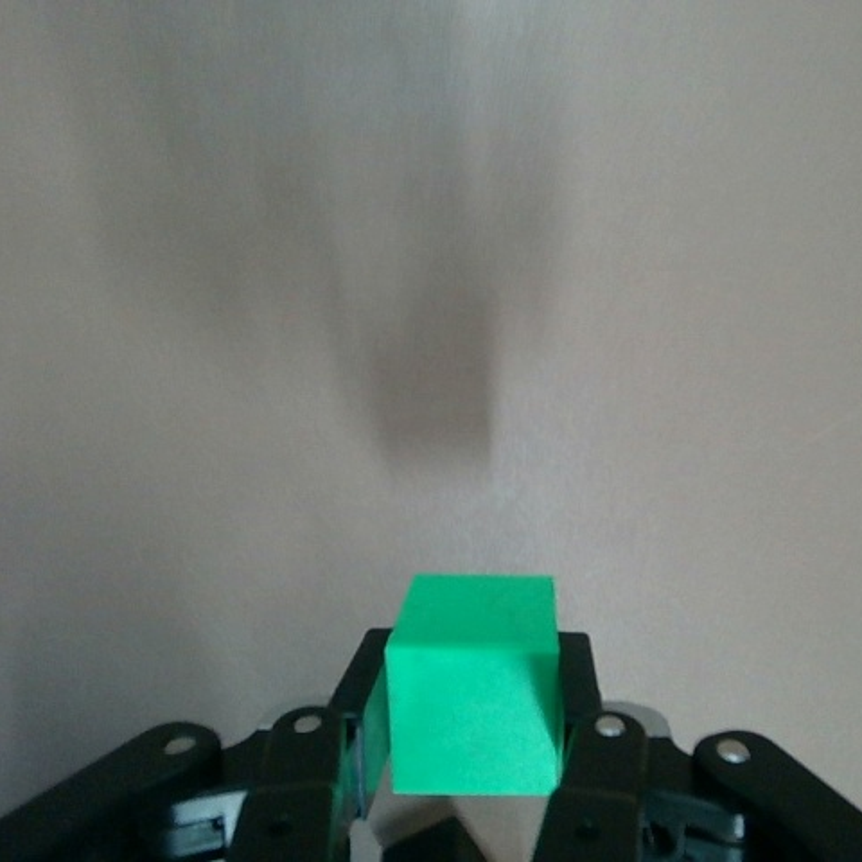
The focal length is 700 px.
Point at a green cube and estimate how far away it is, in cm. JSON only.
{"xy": [473, 645], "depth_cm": 13.0}
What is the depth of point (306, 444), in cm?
23.4
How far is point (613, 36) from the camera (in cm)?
20.5
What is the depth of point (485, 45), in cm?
20.1
